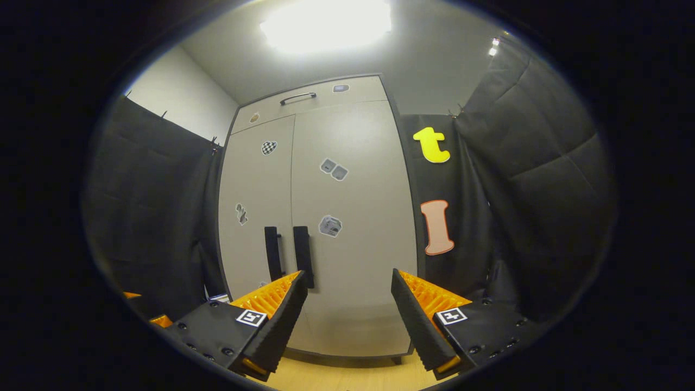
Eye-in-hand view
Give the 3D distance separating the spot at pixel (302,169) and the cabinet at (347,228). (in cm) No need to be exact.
roughly 18 cm

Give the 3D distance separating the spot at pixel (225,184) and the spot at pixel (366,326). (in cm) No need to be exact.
roughly 55 cm

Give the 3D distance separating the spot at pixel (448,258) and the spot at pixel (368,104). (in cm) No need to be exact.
roughly 89 cm

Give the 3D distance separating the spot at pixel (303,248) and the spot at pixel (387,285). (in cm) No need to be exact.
roughly 18 cm

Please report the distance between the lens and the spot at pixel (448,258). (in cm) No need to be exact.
roughly 78 cm

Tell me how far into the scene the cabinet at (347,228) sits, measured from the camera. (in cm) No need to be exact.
roughly 34 cm

